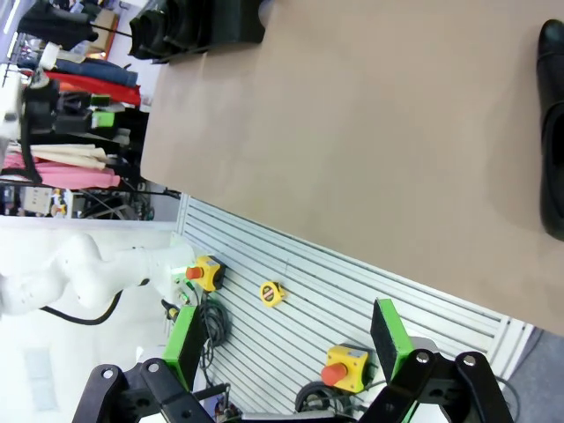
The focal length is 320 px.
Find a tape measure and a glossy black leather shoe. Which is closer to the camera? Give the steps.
Tape measure: at (273, 294), depth ≈ 73.9 cm
Glossy black leather shoe: at (552, 153), depth ≈ 22.3 cm
Comparison: 22.3 < 73.9
Closer: glossy black leather shoe
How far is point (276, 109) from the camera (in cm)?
59.2
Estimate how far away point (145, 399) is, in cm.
9.4
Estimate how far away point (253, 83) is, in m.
0.636
